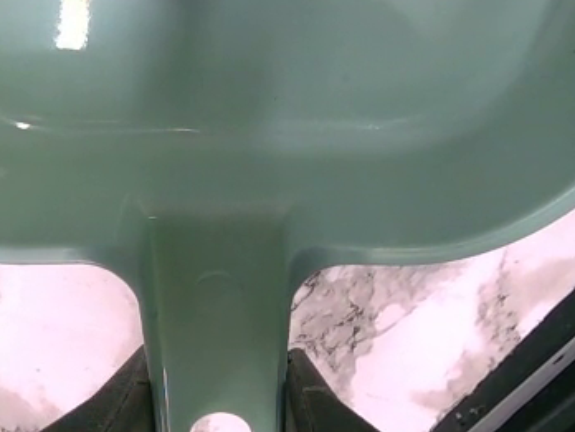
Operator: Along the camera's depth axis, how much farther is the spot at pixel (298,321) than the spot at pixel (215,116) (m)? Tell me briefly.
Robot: The spot at pixel (298,321) is 0.069 m farther back.
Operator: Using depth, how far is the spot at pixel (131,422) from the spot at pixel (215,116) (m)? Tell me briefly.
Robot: That's roughly 0.061 m.
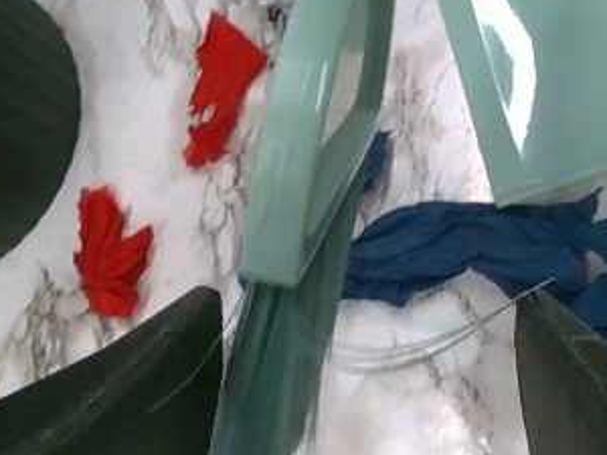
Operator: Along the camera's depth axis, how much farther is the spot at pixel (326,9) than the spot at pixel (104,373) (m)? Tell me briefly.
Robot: The spot at pixel (326,9) is 0.022 m farther back.
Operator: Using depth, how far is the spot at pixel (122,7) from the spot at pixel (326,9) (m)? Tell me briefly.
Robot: That's roughly 0.353 m.
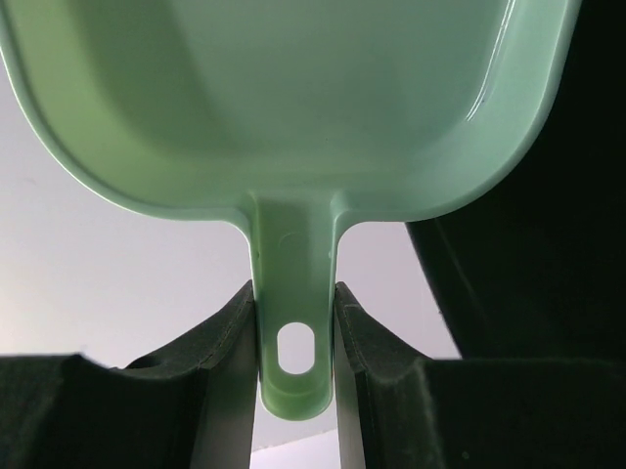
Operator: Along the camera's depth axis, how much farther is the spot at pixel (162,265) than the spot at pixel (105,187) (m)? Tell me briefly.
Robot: The spot at pixel (162,265) is 0.215 m farther back.
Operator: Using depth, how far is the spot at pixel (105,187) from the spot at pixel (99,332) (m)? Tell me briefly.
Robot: That's roughly 0.304 m.
